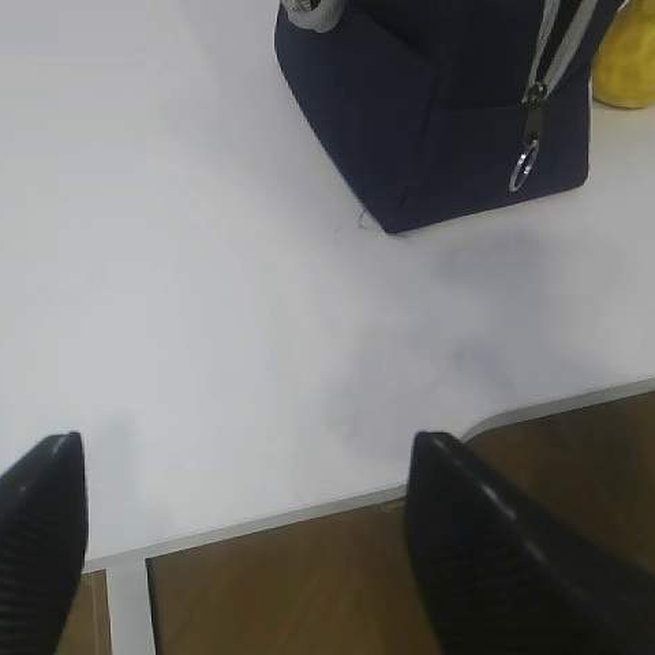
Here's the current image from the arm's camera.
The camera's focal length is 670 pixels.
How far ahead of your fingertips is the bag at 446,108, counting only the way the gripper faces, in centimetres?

25.8 centimetres

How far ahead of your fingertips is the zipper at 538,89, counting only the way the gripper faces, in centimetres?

26.0 centimetres

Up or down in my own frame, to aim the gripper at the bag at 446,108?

up

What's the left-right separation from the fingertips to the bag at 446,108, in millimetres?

right: 105 millimetres

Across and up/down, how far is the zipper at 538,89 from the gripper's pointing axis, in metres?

right: 0.151 metres, then up: 0.052 metres

